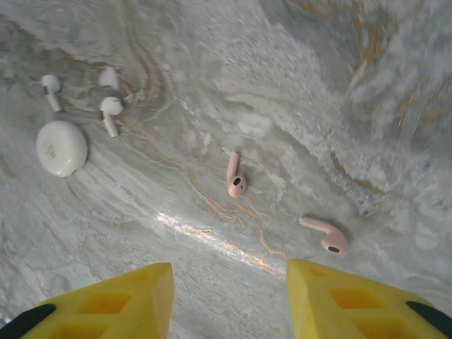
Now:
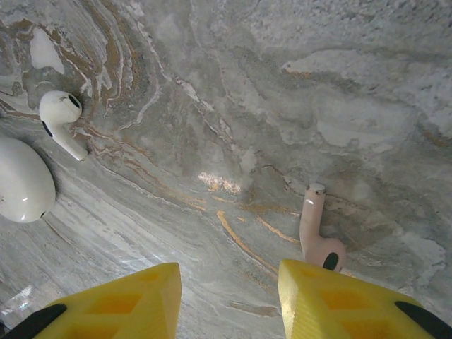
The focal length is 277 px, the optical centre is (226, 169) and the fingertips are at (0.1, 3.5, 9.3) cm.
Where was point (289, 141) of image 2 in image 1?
[226, 131]
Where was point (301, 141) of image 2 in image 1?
[231, 131]
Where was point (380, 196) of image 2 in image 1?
[261, 156]
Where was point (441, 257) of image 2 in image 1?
[284, 185]
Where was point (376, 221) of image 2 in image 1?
[260, 169]
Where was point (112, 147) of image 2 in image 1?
[134, 132]
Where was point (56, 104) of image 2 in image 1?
[112, 103]
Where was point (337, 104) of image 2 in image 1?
[246, 115]
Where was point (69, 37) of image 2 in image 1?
[127, 73]
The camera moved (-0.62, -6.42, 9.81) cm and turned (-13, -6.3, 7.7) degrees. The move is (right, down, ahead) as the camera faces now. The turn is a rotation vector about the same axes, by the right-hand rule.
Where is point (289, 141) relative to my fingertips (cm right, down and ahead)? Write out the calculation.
Same point in image 1: (226, 131)
Lens distortion: small
Without the rotation = (226, 131) rotated by (13, 6.3, -7.7) degrees = (248, 62)
Disparity in y = 62 - 141 = -79 px
Pixels from centre = 62 - 169 = -107 px
Depth = (focal length * move down - pixels from centre * move ahead) / disparity = (277 * (-6.42) - (-107) * 9.81) / (-79) = (-1778.34 - (-1049.67)) / (-79) = -728.67 / (-79) = 9.2 cm
Right of the camera = (x - centre x) * depth / focal length = (289 - 226) * 9.2 / 277 = 2.1 cm
Down from the camera = (y - centre y) * depth / focal length = (141 - 169) * 9.2 / 277 = -0.9 cm
Offset = (right, down, depth) - fingertips = (2.1, -0.9, 9.2) - (0.1, 3.5, 9.3) = (2.0, -4.4, -0.1) cm
Between the fingers? no
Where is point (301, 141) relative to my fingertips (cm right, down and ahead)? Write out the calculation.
Same point in image 1: (231, 131)
Lens distortion: small
Without the rotation = (231, 131) rotated by (13, 6.3, -7.7) degrees = (253, 61)
Disparity in y = 61 - 141 = -80 px
Pixels from centre = 61 - 169 = -108 px
Depth = (focal length * move down - pixels from centre * move ahead) / disparity = (277 * (-6.42) - (-108) * 9.81) / (-80) = (-1778.34 - (-1059.48)) / (-80) = -718.86 / (-80) = 9.0 cm
Right of the camera = (x - centre x) * depth / focal length = (301 - 226) * 9.0 / 277 = 2.4 cm
Down from the camera = (y - centre y) * depth / focal length = (141 - 169) * 9.0 / 277 = -0.9 cm
Offset = (right, down, depth) - fingertips = (2.4, -0.9, 9.0) - (0.1, 3.5, 9.3) = (2.3, -4.4, -0.3) cm
Between the fingers? no
